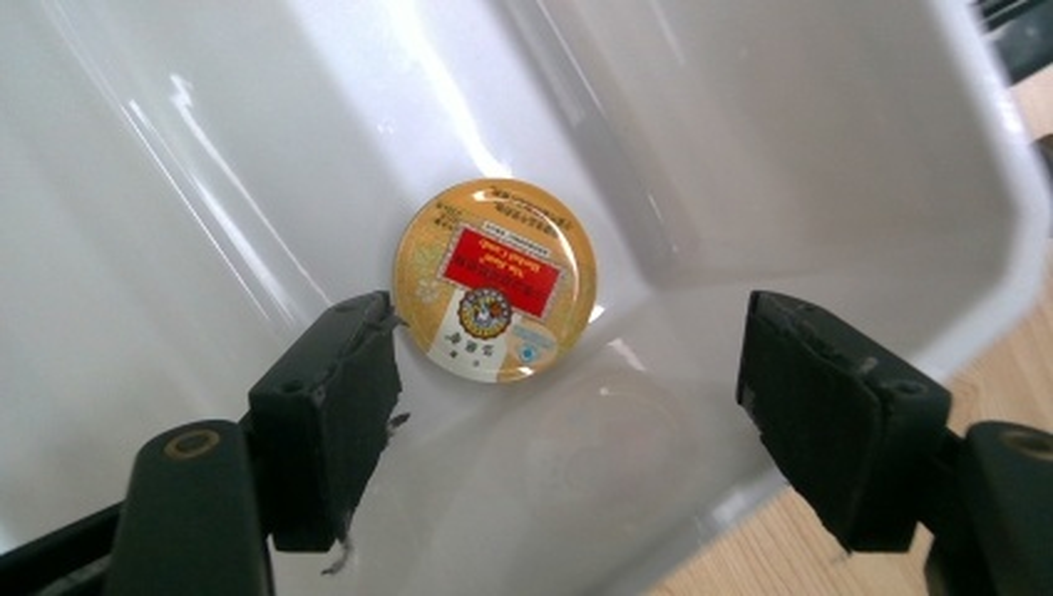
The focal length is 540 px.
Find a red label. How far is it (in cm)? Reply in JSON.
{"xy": [497, 281], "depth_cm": 18.1}
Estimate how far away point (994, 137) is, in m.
0.104
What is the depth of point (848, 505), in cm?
7.2
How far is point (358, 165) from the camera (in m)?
0.195
